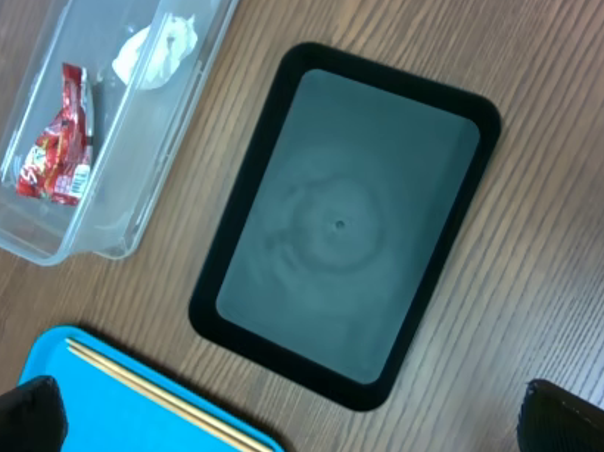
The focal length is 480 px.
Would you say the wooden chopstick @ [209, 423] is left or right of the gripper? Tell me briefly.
The wooden chopstick @ [209, 423] lies to the gripper's left.
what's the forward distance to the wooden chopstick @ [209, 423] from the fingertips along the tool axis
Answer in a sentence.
Along the tool axis, the wooden chopstick @ [209, 423] sits beyond the tool tip by 10.4 inches.
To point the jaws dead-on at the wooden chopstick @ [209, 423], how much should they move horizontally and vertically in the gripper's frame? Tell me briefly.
Shift 3.0 inches left and 11.2 inches down.
